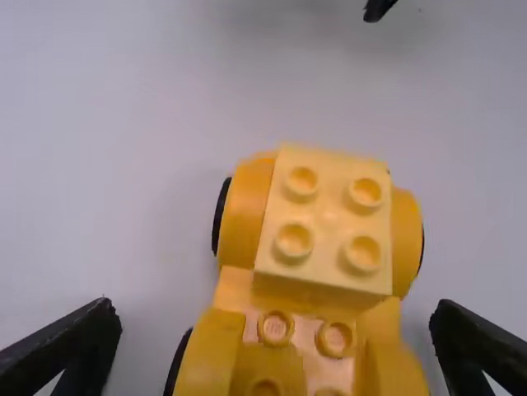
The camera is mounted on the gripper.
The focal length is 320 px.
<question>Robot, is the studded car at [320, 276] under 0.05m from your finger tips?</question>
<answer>yes</answer>
